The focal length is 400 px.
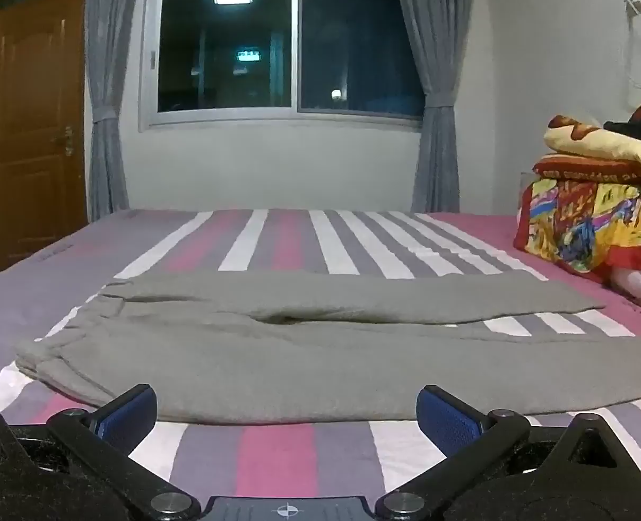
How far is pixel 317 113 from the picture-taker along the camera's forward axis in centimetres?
208.9

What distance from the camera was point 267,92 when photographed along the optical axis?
2.050 metres

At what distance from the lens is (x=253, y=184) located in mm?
2082

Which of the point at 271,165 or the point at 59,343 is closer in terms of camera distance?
the point at 59,343

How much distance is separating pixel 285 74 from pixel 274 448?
2144 mm

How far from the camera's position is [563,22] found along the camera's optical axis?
4.380ft

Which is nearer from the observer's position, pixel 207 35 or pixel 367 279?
pixel 367 279

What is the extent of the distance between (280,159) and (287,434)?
1.944 m

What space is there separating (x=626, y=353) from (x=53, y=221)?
2.525m

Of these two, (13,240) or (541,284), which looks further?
(13,240)

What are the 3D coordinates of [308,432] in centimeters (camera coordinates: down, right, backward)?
(12.7, -0.8, -27.4)

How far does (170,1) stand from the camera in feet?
6.009

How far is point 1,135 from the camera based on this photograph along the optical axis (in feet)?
5.717

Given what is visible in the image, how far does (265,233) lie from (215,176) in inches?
45.80

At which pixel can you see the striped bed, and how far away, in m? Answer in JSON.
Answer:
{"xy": [278, 457], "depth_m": 0.246}

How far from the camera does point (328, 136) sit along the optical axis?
6.888 feet

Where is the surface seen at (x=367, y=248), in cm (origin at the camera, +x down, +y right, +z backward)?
(-2.9, 10.8, -89.3)

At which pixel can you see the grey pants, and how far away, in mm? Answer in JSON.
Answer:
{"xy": [288, 366], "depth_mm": 366}

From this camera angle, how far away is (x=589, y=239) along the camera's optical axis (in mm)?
764
